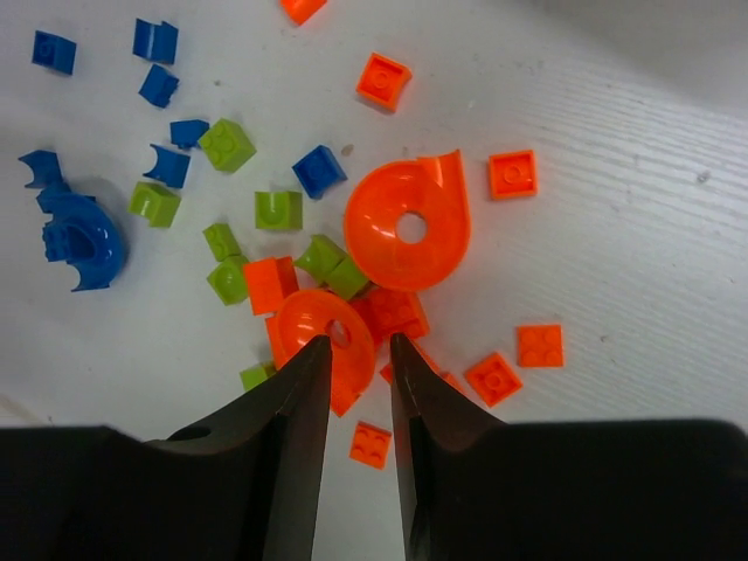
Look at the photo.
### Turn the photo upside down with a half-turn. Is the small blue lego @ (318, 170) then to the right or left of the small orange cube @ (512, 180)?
right

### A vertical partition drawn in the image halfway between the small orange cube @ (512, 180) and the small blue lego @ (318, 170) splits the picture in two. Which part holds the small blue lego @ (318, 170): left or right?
left

